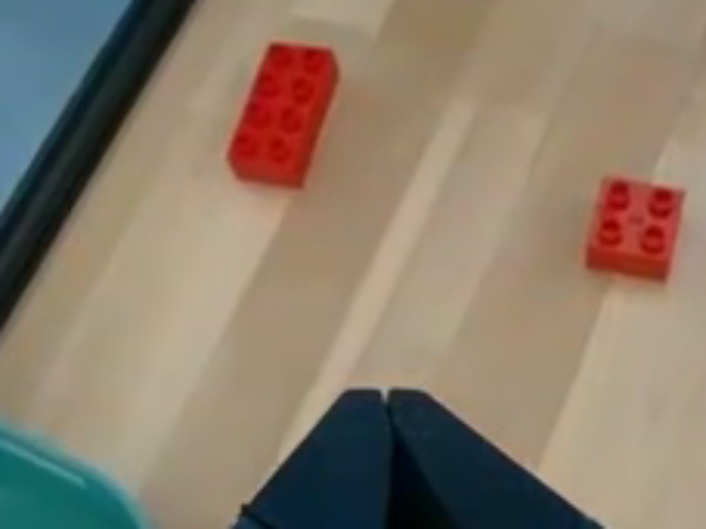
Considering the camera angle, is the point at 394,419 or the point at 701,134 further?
the point at 701,134

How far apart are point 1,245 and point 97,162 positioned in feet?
0.206

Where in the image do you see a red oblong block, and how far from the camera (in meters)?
[283, 116], 0.449 meters

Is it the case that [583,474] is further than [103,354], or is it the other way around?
[103,354]

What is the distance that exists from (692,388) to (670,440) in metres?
0.022

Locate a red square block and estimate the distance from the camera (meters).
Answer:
(636,230), 0.396 meters

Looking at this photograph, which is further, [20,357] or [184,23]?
[184,23]

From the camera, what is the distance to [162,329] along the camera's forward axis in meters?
0.436

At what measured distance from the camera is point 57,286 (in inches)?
17.95

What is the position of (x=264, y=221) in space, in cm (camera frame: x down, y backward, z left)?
(-1.9, -45.0, 4.1)

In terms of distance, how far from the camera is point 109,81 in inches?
19.09

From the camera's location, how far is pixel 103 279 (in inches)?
17.83

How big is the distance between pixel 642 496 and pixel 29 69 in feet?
4.815

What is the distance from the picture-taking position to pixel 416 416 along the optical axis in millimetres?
98

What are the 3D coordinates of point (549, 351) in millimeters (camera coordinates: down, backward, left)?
(34, -398, -76)

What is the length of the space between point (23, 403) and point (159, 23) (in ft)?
0.659

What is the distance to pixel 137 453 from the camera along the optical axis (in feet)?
1.353

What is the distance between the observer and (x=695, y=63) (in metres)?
0.443

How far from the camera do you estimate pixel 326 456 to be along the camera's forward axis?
8.7 centimetres
